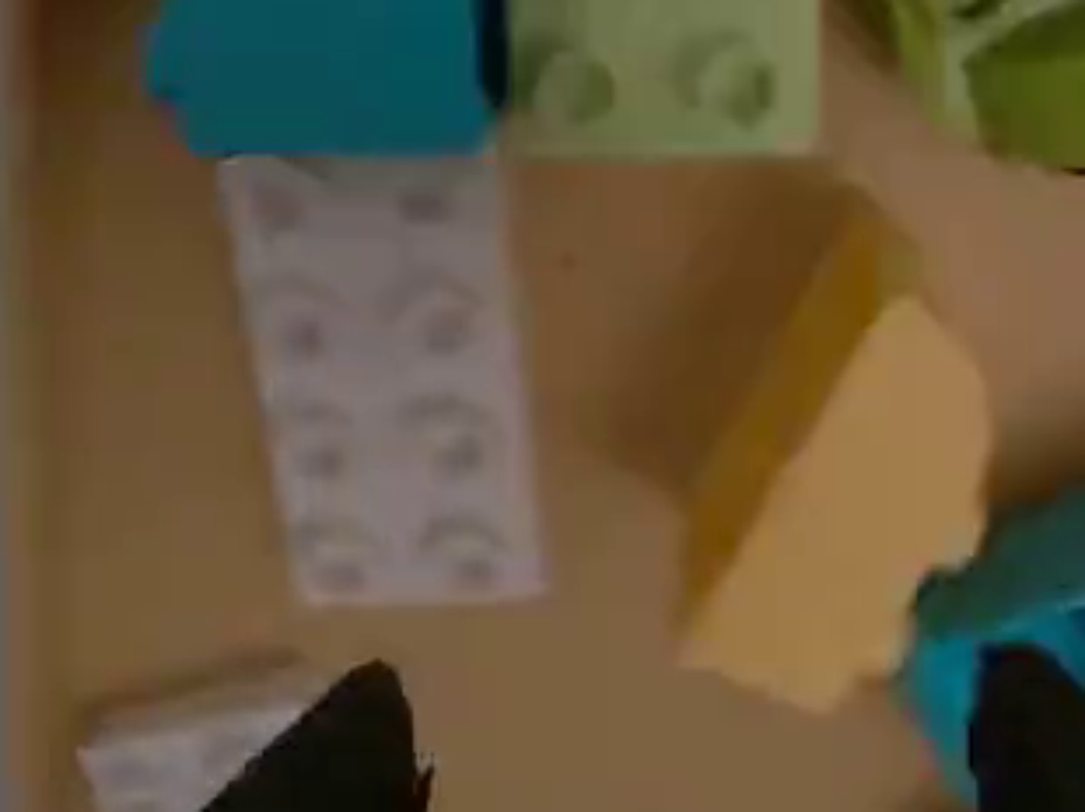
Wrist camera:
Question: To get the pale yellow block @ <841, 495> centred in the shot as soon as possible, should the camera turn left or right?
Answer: right

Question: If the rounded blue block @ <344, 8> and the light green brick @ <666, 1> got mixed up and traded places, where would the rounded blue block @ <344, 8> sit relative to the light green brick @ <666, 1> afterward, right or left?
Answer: right

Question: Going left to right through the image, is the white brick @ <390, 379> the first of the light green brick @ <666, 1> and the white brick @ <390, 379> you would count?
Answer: yes

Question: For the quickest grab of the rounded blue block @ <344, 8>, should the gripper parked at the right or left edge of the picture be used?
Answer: left

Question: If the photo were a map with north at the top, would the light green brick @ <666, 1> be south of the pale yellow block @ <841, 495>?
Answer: no

